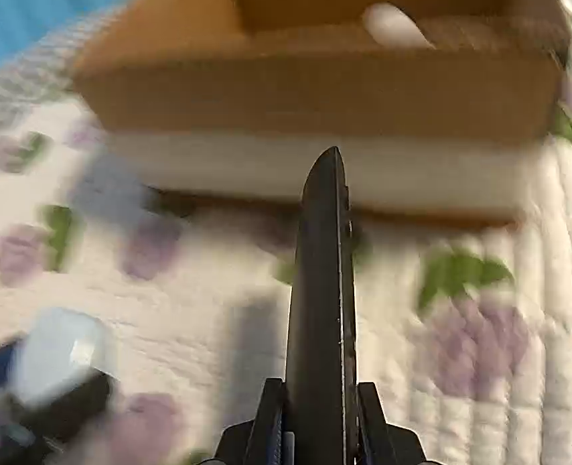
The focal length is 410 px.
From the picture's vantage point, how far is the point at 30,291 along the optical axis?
0.219 meters

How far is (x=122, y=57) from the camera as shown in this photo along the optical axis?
0.677ft

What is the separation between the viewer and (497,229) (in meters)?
0.179

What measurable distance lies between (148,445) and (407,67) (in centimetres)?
19.0

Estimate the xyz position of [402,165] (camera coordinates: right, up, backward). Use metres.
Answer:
(0.046, 0.028, -0.160)

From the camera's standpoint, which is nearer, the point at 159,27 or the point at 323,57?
the point at 323,57

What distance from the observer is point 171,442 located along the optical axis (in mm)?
169

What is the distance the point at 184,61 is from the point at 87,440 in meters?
0.179

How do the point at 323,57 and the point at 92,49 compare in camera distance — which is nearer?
the point at 323,57

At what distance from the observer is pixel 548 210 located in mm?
175

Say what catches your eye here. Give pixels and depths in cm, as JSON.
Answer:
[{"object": "black remote control", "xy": [323, 372], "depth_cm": 9.4}, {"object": "cardboard box", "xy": [320, 84], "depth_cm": 13.7}]

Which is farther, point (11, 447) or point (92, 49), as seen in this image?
point (92, 49)

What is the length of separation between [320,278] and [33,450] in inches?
4.16

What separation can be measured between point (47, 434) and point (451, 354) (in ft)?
0.513

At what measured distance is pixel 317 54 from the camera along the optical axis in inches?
4.98

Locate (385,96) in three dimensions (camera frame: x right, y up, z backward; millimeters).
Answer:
(33, 47, -134)

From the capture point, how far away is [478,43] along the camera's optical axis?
0.106m

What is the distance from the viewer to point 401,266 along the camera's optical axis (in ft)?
0.621
